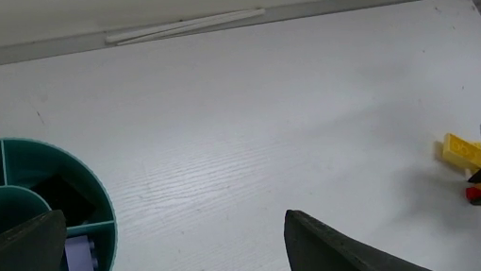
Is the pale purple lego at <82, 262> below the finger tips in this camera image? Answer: yes
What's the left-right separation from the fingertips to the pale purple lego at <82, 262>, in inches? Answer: left by 3.1 inches
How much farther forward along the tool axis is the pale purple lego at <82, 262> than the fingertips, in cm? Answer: about 5.3 centimeters
